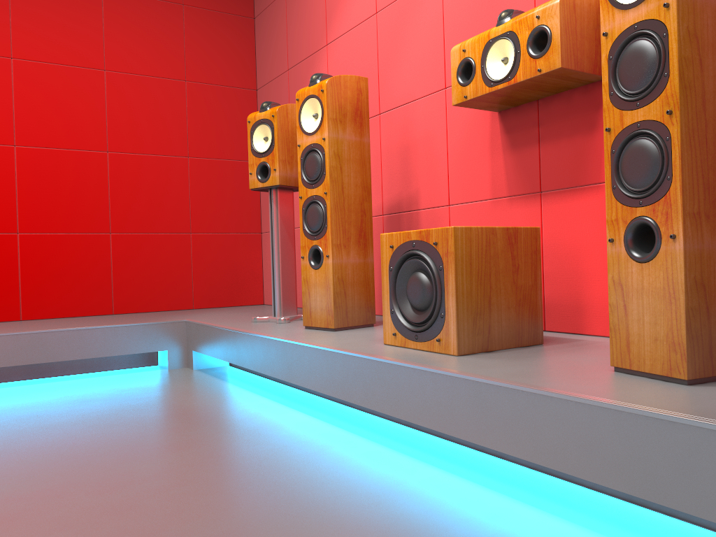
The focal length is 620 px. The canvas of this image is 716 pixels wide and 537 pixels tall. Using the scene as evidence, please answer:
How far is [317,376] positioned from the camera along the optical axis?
203cm

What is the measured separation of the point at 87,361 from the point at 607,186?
8.90 ft

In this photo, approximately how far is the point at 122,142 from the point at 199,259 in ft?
2.86

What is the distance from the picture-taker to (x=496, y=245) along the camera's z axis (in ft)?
5.89

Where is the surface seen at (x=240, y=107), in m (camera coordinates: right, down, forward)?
(-0.81, -1.11, 4.27)

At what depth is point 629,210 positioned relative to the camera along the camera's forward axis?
135cm

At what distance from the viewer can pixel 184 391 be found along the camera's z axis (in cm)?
261

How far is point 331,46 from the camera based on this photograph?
11.3 feet

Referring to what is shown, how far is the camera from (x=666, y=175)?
126 cm

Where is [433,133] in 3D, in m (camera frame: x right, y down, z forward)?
(0.33, -0.59, 2.72)

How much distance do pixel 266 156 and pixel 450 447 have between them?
5.68 feet

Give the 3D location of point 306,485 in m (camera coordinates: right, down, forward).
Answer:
(-0.12, 0.51, 1.45)

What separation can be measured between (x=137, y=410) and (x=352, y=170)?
124cm

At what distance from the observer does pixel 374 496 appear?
137 cm

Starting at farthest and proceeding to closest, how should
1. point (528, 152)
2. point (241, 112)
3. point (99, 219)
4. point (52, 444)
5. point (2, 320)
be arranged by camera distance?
point (241, 112) → point (99, 219) → point (2, 320) → point (528, 152) → point (52, 444)

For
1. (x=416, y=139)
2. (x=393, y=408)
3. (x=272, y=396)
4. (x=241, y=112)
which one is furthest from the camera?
(x=241, y=112)

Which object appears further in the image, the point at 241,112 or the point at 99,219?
the point at 241,112

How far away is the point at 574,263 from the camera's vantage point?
83.1 inches

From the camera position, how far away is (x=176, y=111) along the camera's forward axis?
4.03m

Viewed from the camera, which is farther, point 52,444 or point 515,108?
point 515,108

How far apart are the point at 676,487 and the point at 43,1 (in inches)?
158

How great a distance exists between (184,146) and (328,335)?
2283 millimetres

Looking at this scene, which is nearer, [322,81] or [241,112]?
[322,81]
